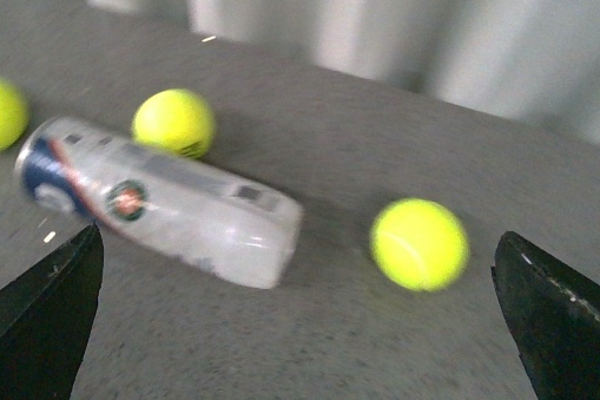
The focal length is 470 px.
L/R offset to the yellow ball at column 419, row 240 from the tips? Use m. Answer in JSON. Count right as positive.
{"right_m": 0.110}
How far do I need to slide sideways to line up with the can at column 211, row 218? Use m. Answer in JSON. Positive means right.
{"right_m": -0.037}
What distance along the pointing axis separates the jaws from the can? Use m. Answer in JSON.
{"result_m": 0.176}
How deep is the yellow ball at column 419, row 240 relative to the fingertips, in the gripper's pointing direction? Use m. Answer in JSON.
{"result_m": 0.176}
